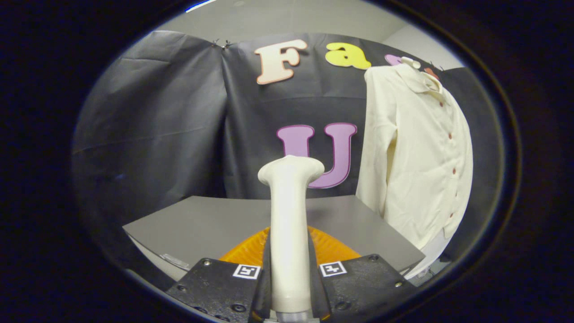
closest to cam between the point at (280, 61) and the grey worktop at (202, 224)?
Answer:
the grey worktop at (202, 224)
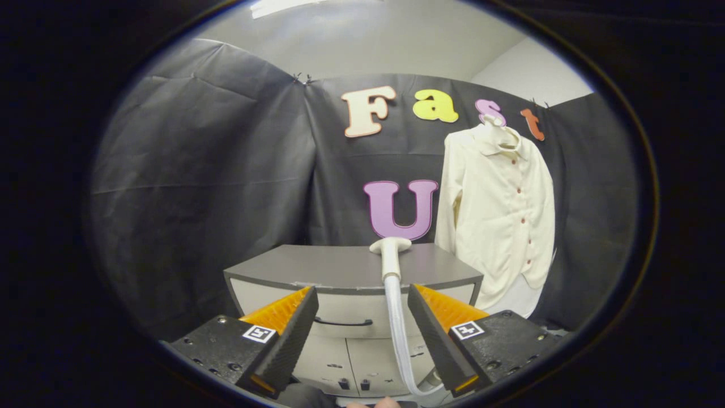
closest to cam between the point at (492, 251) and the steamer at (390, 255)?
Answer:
the steamer at (390, 255)
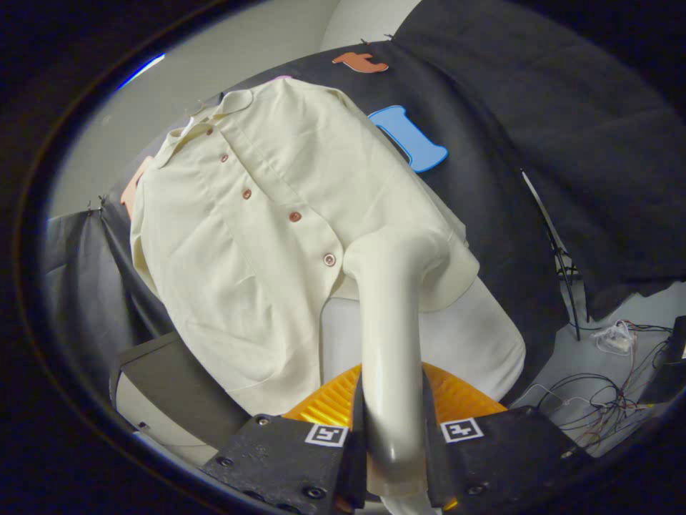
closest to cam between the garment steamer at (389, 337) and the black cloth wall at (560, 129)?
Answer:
the garment steamer
